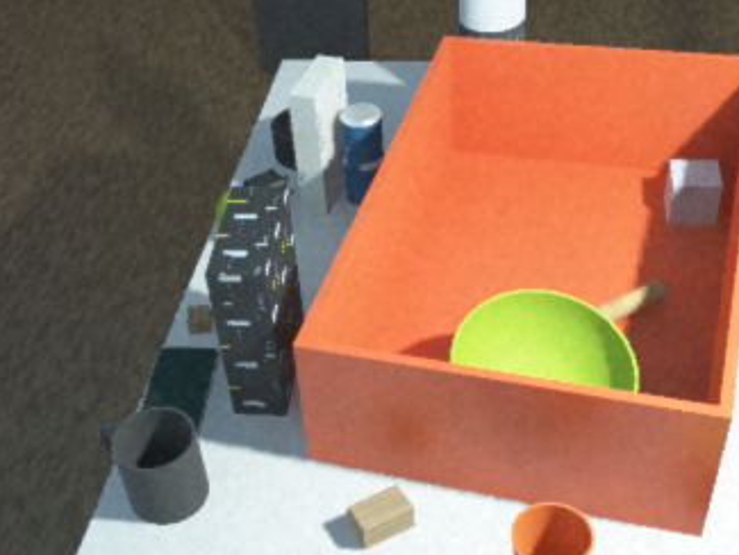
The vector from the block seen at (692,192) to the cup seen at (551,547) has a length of 0.57 m.
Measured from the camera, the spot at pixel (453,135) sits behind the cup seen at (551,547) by 0.56 m.
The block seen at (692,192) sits 1.40 m from the camera.
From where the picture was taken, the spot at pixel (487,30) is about 1.52 m away.
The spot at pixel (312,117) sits 1.40 m from the camera.
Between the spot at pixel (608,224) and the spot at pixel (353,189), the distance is 0.33 m.
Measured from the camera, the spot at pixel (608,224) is 1.44 m away.
